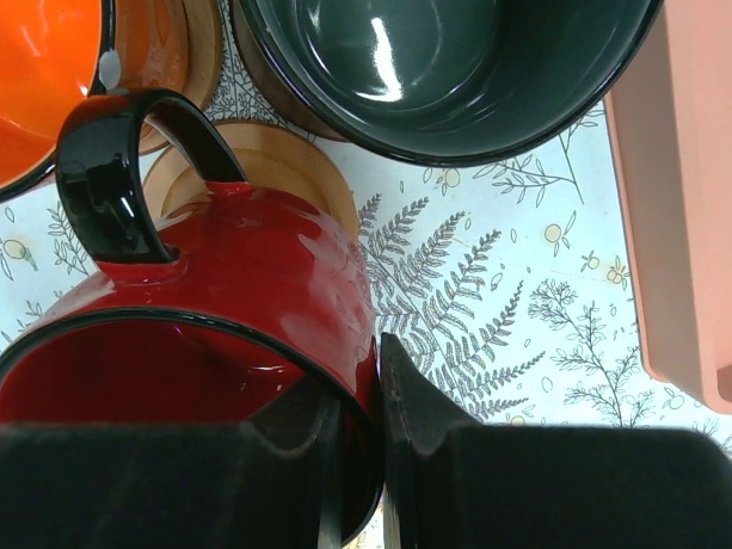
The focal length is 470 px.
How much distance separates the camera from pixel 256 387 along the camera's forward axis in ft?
0.503

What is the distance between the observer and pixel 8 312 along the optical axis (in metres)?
0.201

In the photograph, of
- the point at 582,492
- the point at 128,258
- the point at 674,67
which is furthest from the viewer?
the point at 674,67

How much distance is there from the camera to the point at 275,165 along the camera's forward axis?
0.185 metres

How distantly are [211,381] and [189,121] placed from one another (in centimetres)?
8.2

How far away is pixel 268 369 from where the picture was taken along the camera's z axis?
0.520 ft

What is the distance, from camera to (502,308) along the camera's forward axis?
0.744 feet

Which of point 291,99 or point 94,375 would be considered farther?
point 291,99

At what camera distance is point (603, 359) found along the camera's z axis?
0.800 ft

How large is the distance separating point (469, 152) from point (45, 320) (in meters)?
0.091

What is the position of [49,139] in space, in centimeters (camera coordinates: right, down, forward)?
(-10.9, -4.7, 16.1)

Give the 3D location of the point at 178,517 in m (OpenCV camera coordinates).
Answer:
(-0.012, 0.016, 0.030)

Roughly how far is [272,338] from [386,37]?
12.9 centimetres

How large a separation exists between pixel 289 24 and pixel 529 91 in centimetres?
8.9

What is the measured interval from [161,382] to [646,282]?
21.3cm

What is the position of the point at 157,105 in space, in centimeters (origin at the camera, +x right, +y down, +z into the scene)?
(-4.2, -3.4, 9.5)

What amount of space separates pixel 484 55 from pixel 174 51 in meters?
0.103

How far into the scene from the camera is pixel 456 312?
0.737 ft

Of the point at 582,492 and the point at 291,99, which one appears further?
the point at 291,99

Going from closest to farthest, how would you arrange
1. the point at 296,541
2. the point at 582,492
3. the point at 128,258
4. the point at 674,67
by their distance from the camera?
the point at 582,492 → the point at 296,541 → the point at 128,258 → the point at 674,67

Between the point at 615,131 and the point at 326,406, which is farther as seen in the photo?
the point at 615,131

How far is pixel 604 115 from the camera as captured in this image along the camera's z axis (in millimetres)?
199

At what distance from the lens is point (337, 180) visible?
192mm
